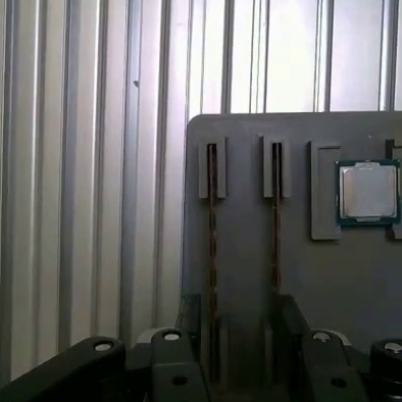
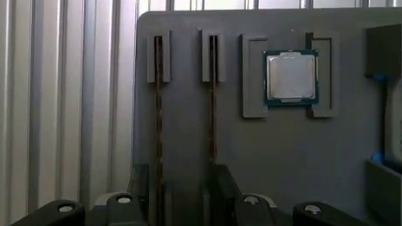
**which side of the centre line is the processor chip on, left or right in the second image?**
Right.

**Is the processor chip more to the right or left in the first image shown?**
Right.

